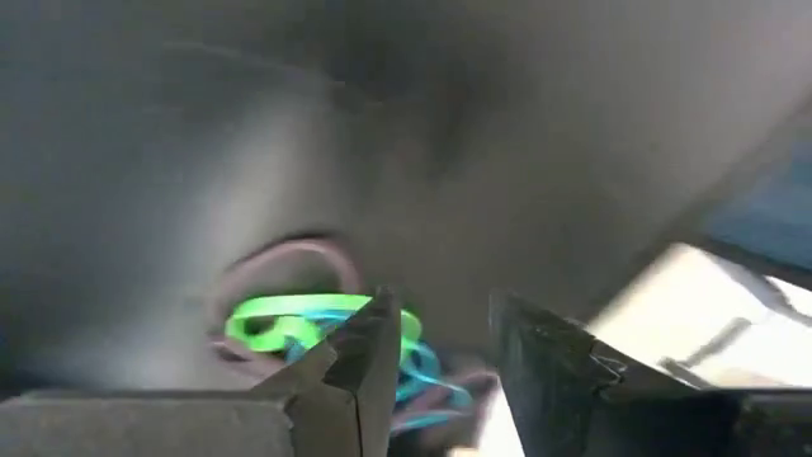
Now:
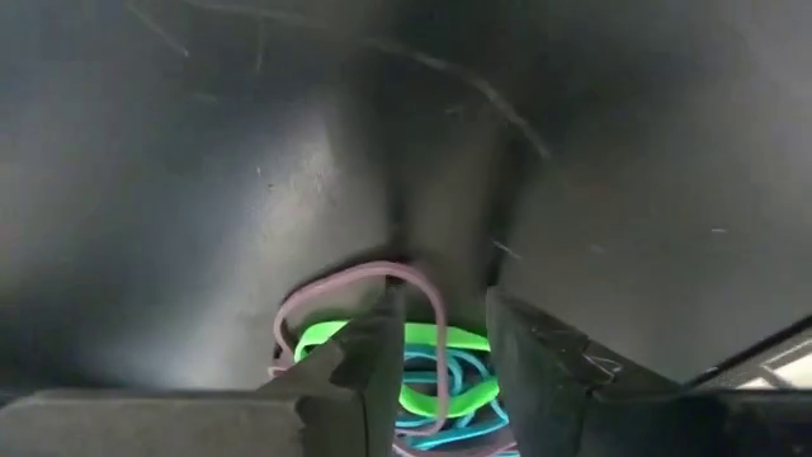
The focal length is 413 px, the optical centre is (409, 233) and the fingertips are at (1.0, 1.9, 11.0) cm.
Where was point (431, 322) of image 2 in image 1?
[345, 291]
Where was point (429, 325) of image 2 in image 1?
[347, 295]
